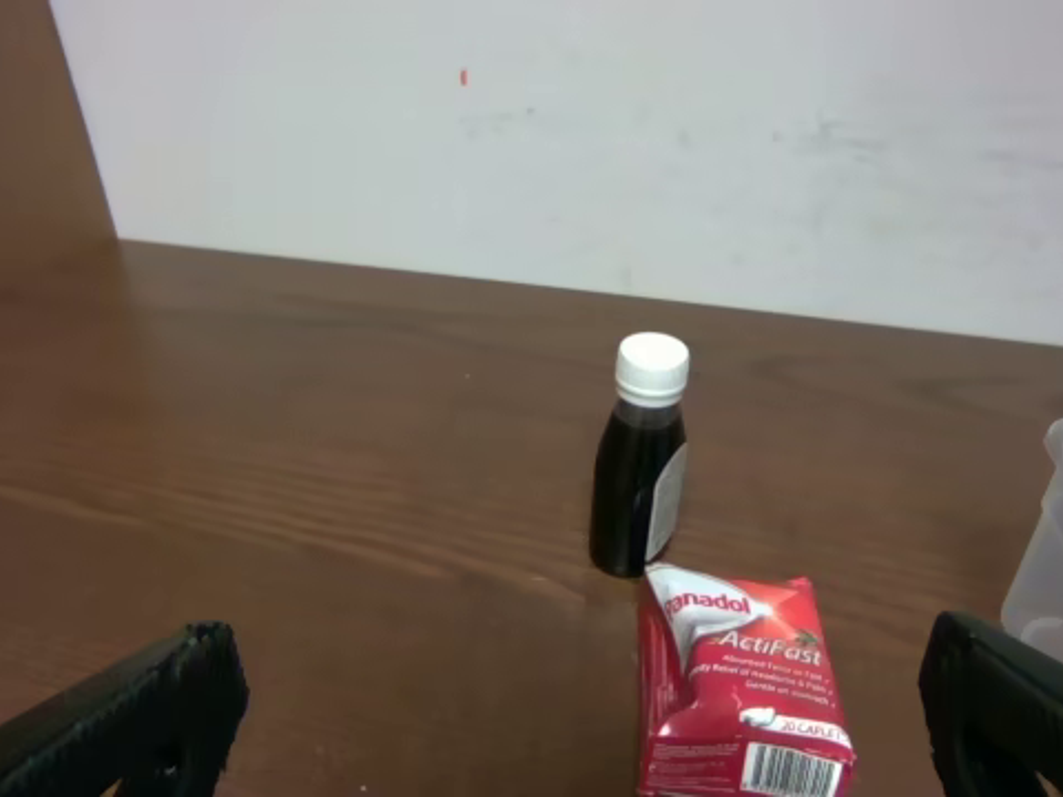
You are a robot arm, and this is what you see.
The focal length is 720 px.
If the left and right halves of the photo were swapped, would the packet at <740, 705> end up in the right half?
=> no
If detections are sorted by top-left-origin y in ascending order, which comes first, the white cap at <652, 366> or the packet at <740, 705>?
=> the white cap
